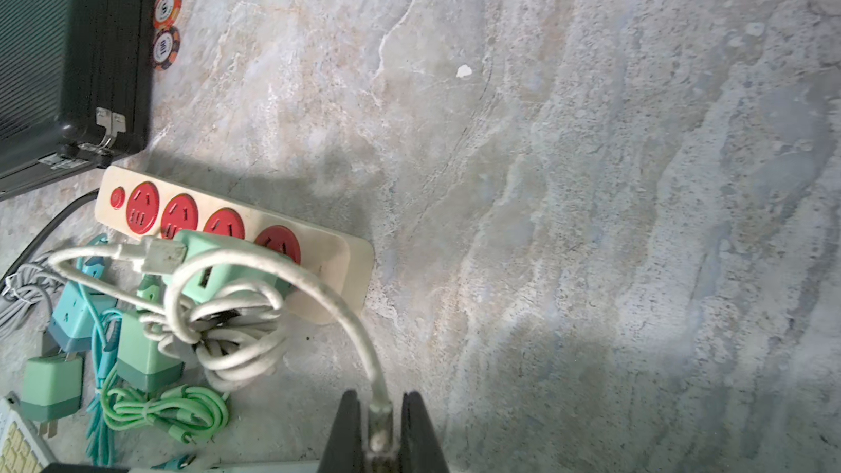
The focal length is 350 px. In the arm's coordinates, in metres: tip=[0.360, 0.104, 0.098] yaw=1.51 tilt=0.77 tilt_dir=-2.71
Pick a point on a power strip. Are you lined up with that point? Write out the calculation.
Power strip: pixel (341, 256)
Spot straight below the gripper: (455, 355)
Gap right in the picture ≈ -0.053 m
Gap up in the picture ≈ 0.047 m
Picture right, in the arm's axes = (cos(yaw), sin(yaw)) = (cos(1.51), sin(1.51)) = (0.061, 0.998)
Picture up, in the arm's axes = (-sin(yaw), cos(yaw)) = (-0.998, 0.061)
Move = gap right × picture right + gap up × picture up = -0.053 × (0.061, 0.998) + 0.047 × (-0.998, 0.061) = (-0.050, -0.050) m
Target = tip + move = (0.360, 0.104) + (-0.050, -0.050) = (0.310, 0.054) m
Distance to move = √((-0.050)² + (-0.050)²) = 0.071 m
Lined up (within 0.02 m)? 0.071 ≥ 0.02, so no
